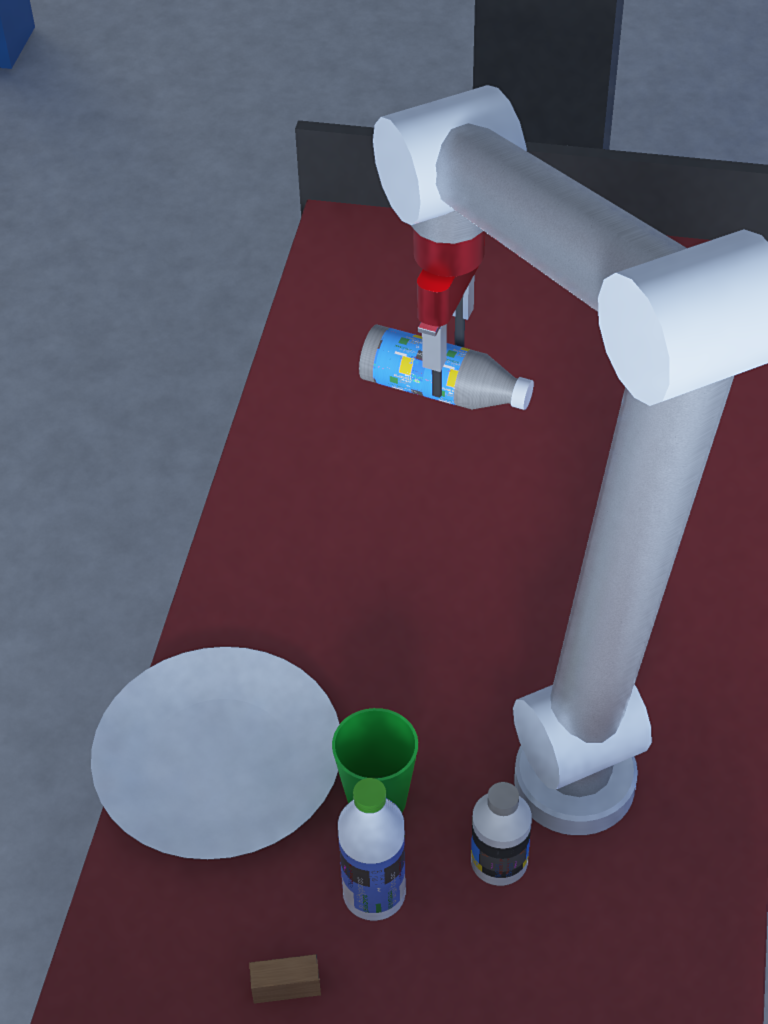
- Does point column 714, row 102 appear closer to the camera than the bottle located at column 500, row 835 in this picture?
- No.
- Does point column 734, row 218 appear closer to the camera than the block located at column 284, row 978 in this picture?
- No.
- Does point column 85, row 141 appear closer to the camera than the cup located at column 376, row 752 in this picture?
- No.
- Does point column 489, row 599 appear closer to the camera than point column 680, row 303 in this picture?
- No.
